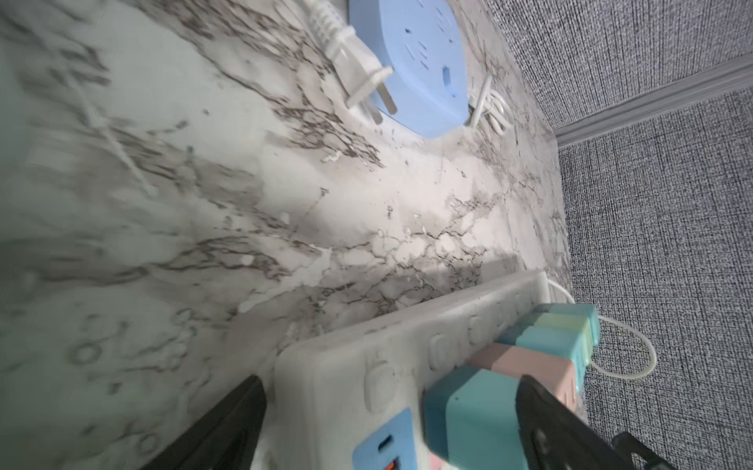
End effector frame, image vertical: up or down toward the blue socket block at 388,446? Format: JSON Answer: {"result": "down"}
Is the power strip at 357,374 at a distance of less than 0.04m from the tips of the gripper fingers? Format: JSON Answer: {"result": true}
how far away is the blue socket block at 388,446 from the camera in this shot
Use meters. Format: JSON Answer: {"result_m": 0.090}
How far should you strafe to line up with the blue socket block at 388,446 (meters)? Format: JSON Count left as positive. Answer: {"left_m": -0.001}
